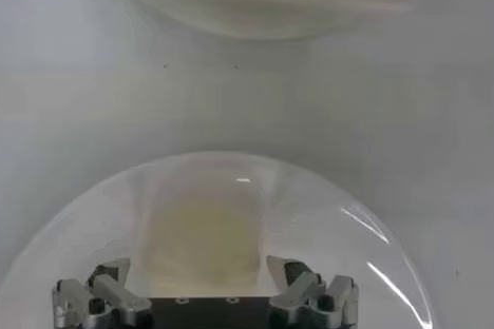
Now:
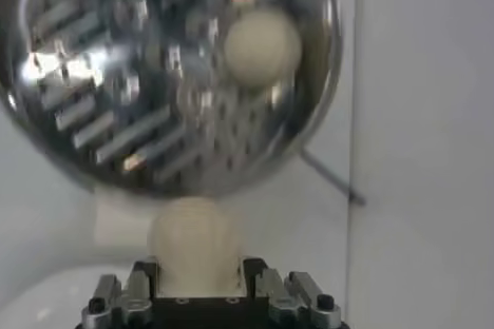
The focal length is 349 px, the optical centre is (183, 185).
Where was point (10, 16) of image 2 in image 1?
out of view
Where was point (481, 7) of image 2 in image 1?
out of view
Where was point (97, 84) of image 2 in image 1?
out of view
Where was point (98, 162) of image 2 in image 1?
out of view
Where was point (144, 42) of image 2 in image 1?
out of view
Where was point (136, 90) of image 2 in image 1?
out of view
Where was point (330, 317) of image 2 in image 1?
on the gripper
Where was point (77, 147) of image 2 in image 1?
out of view
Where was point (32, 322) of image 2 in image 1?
[81, 270]
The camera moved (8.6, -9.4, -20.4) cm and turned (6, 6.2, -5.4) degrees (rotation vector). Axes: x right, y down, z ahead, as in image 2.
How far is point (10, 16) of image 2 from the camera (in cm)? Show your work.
Same point in image 1: out of view, so can't triangulate
Estimated depth: about 30.5 cm
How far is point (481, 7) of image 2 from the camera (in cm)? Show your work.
Same point in image 1: out of view, so can't triangulate
Estimated depth: about 54.5 cm
